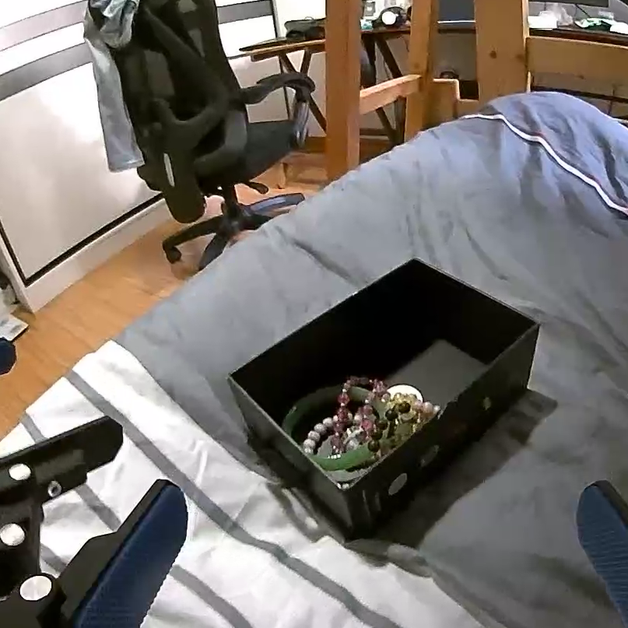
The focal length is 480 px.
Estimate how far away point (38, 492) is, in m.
0.112
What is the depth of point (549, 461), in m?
0.295
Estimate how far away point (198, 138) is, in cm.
122.7
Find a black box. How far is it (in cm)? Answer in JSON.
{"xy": [416, 328], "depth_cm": 39.1}
